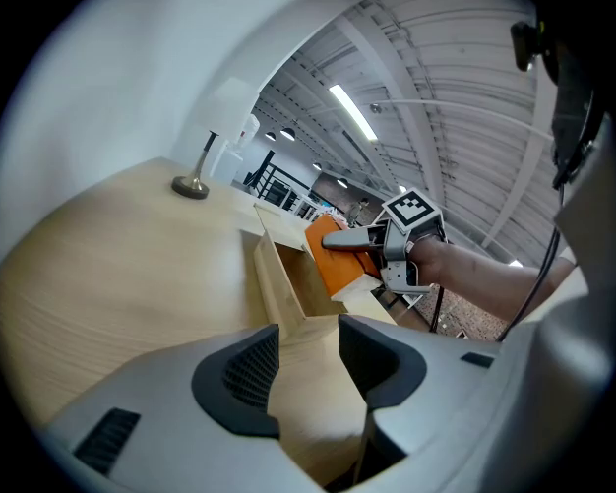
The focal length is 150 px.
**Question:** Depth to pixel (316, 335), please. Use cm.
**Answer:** 23.5 centimeters.

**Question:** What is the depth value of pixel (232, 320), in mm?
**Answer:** 198 millimeters.

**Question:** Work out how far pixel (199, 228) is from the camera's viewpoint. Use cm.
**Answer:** 31.1 centimeters.

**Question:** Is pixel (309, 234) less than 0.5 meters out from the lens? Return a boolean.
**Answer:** True

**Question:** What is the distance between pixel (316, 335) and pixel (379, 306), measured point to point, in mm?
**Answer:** 467 millimeters.

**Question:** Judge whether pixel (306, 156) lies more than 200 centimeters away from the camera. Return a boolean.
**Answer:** True

